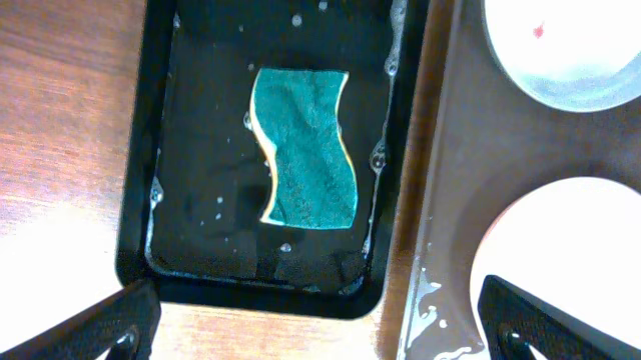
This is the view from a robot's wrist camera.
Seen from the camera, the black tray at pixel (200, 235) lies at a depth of 258 millimetres.
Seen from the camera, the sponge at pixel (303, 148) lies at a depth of 257 millimetres.
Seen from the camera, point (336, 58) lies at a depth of 260 millimetres.
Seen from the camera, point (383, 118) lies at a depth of 266 millimetres.
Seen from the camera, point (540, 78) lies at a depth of 277 millimetres.
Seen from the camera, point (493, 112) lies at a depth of 277 millimetres.
